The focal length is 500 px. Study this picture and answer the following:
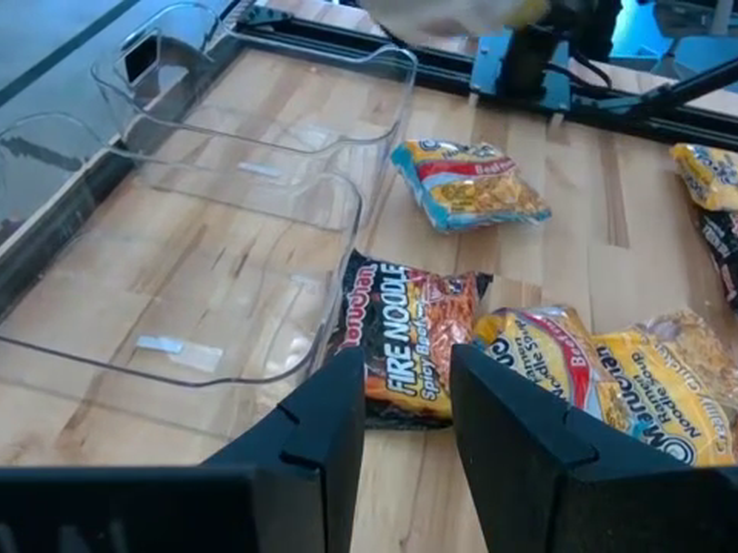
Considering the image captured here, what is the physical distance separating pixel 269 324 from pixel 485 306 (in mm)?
185

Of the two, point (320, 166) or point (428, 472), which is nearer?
point (428, 472)

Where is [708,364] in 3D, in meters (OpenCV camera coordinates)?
(0.257, 0.067, 0.378)

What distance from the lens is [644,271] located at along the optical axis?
0.488 meters

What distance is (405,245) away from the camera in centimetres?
47.4

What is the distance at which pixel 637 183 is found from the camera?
0.588 meters

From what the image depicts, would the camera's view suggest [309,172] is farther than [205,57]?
No

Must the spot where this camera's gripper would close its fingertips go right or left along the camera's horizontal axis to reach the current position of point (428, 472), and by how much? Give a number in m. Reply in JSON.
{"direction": "right", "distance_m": 0.031}

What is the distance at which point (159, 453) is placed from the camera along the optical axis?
32.0 centimetres

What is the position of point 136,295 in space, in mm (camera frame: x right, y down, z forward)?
(-190, 16, 400)

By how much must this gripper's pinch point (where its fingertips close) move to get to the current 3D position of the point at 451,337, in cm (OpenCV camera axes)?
(4.9, 2.2, 24.0)

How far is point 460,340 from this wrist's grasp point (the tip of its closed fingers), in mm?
247

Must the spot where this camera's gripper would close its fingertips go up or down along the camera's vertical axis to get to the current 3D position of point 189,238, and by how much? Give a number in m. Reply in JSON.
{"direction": "up", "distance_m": 0.054}

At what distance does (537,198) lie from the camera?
488mm

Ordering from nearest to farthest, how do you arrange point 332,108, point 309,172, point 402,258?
point 402,258 → point 309,172 → point 332,108

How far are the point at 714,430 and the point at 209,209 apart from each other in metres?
0.448

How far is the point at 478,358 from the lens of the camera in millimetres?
97

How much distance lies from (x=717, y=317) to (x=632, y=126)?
30.6 centimetres

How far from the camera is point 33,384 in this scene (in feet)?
1.115

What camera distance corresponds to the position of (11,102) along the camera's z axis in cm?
181.7

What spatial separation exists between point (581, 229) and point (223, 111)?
427 mm

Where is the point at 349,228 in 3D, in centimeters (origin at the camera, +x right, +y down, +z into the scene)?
(-1.9, -4.7, 48.0)

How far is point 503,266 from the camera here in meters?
0.470

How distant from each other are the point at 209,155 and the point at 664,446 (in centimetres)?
48.4

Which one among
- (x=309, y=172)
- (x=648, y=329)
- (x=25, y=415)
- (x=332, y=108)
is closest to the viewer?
(x=25, y=415)

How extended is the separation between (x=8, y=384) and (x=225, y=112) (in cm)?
37.5

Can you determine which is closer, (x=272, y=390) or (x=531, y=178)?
(x=272, y=390)
